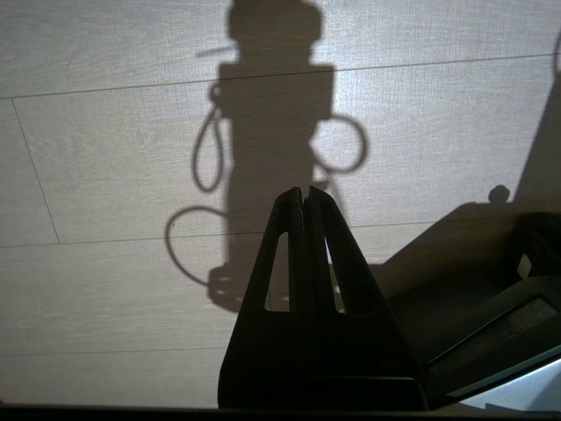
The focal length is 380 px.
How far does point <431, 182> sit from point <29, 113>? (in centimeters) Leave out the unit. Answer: 49.5
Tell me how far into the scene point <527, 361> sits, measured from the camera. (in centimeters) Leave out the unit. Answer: 28.2
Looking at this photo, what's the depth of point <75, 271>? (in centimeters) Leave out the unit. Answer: 53.5
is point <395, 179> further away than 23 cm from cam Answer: Yes.
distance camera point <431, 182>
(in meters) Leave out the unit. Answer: 0.479
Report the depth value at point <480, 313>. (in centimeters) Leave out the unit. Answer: 34.6
